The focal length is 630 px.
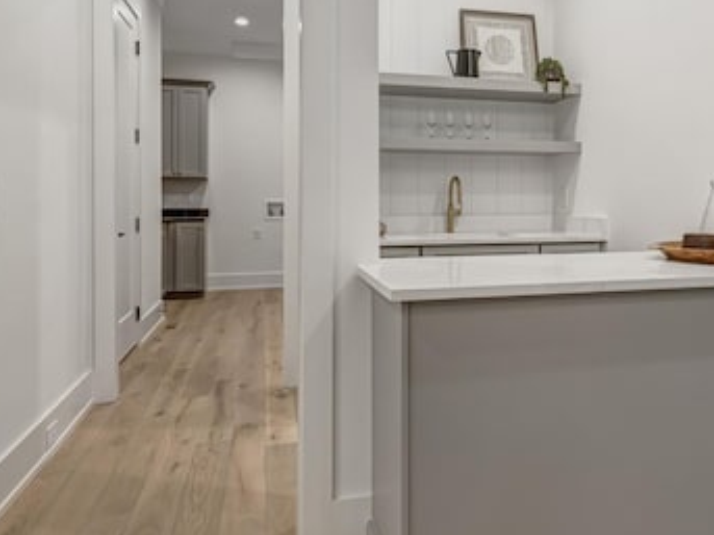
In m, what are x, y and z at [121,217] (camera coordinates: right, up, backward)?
(-1.46, 0.34, -4.21)

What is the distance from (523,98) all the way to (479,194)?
66 cm

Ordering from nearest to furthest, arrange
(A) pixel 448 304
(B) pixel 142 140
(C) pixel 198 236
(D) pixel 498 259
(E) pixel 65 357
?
(A) pixel 448 304
(D) pixel 498 259
(E) pixel 65 357
(B) pixel 142 140
(C) pixel 198 236

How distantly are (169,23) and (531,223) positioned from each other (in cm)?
429

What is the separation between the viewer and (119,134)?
4122 millimetres

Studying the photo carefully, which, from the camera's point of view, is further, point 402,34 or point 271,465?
point 402,34

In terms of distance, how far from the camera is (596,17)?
3.30 meters

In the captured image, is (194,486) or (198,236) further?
(198,236)

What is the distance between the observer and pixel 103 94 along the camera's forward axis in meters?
3.34

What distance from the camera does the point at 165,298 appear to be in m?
6.89

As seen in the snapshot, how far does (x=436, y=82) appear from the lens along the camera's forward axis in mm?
3433

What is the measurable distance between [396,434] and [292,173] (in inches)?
89.7

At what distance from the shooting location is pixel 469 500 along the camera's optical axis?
61.3 inches

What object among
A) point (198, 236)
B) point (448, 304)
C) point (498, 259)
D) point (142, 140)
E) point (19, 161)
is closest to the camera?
point (448, 304)

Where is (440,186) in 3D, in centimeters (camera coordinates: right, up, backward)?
(53, 51, -383)

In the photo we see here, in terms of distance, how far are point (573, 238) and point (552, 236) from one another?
0.12 m

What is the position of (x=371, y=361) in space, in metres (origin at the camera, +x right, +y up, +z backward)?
(0.05, -0.27, -1.94)

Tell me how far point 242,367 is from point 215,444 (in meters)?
1.29

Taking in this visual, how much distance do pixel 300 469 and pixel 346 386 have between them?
271 millimetres

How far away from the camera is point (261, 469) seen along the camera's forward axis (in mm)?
2665

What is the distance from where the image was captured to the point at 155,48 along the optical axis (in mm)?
5201

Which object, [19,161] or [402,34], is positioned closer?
[19,161]

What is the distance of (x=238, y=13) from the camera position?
227 inches
